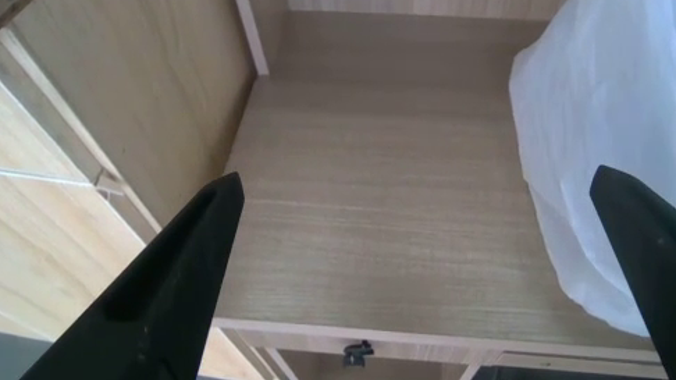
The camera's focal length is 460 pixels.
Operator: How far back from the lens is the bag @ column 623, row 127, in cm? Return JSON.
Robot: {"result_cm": 33.8}
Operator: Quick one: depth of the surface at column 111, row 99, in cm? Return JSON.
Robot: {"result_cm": 37.9}
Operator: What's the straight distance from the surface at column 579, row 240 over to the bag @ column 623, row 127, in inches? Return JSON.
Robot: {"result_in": 4.0}
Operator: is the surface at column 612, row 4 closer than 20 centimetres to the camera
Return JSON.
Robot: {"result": false}
